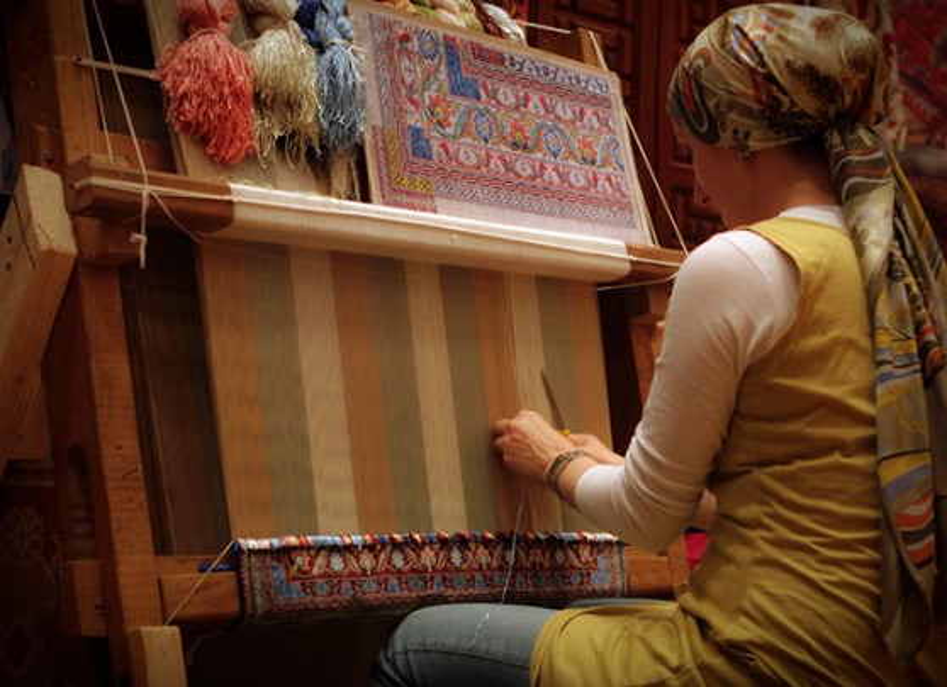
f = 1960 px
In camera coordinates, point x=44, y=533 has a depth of 3.52 meters.
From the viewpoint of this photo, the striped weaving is 3.11 meters away.
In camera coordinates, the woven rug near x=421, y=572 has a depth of 3.03 meters.
